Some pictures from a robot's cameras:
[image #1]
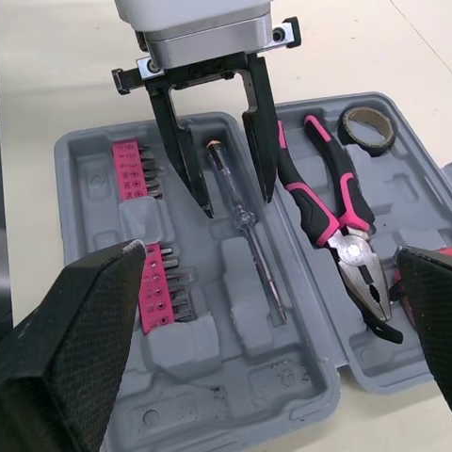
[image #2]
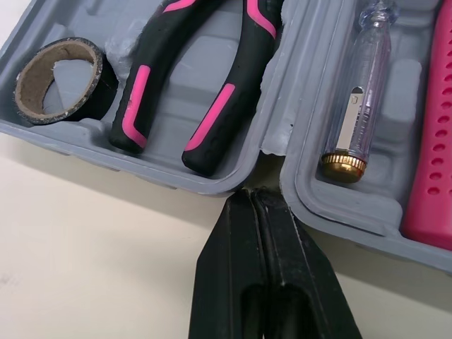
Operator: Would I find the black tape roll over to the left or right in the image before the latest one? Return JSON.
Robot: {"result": "right"}
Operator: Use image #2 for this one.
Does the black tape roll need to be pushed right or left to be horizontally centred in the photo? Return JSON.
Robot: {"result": "right"}
